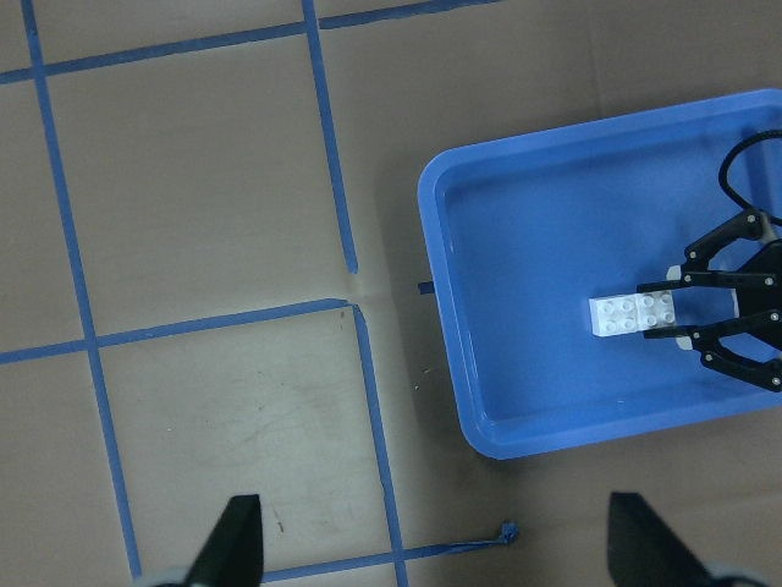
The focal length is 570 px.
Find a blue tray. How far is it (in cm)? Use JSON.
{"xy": [546, 220], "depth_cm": 50.5}
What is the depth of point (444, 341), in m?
0.513
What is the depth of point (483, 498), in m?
0.522
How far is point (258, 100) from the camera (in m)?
0.498
